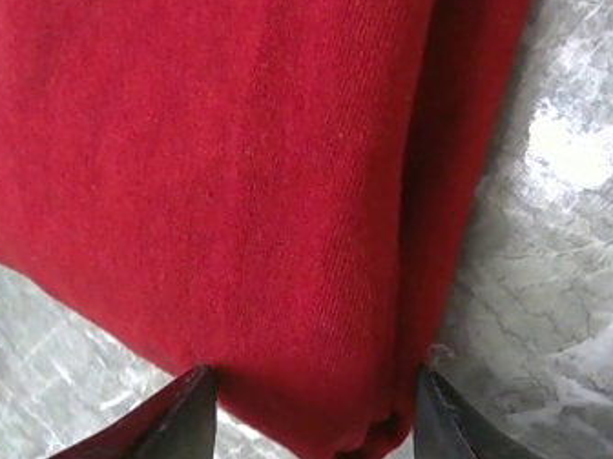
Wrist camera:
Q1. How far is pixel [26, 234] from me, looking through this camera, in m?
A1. It's about 0.185 meters away.

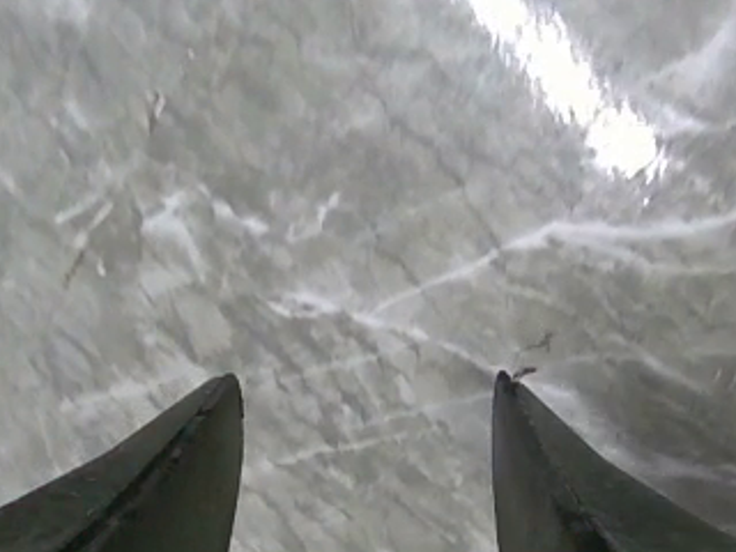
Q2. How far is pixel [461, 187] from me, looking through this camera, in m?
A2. It's about 0.178 meters away.

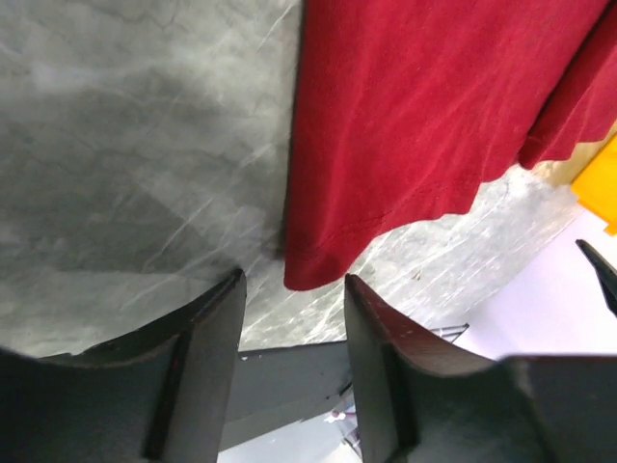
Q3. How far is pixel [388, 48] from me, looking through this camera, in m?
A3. It's about 0.107 meters away.

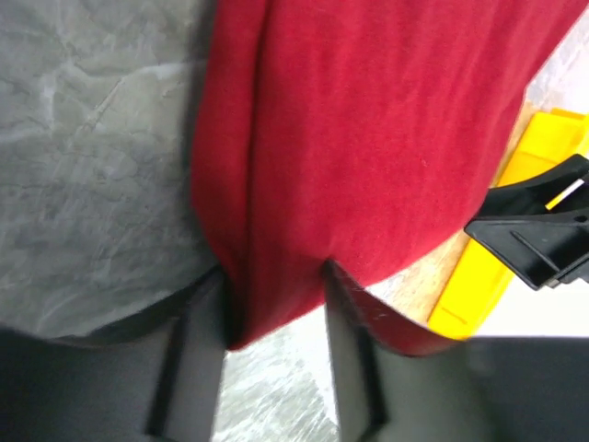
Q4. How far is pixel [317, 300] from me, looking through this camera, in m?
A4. It's about 0.163 meters away.

